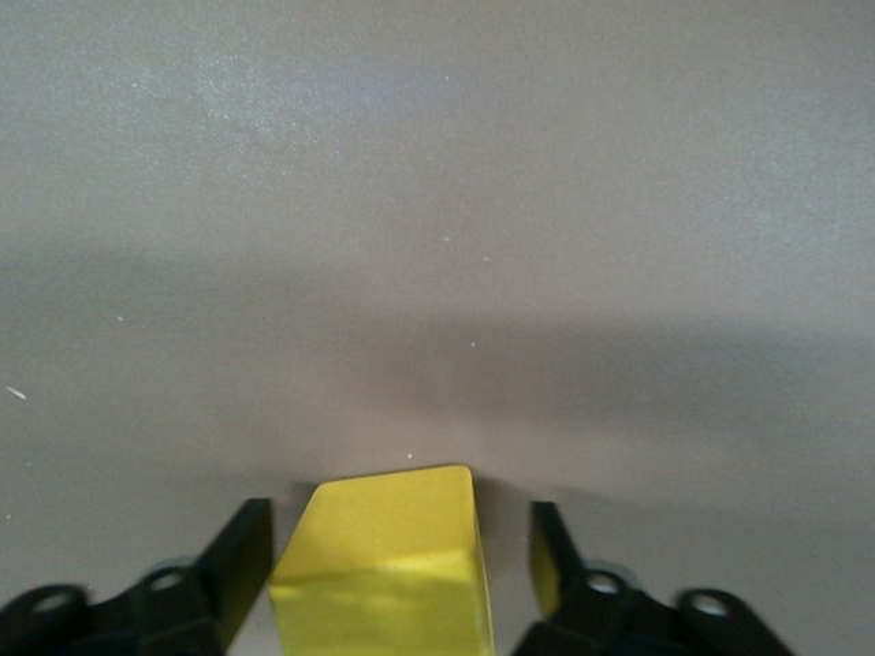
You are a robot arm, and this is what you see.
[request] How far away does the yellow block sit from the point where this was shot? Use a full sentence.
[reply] From the viewpoint of this photo, the yellow block is 0.120 m away.
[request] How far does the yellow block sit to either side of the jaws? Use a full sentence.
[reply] The horizontal offset in the image from the tool tip to the yellow block is 0.004 m left.
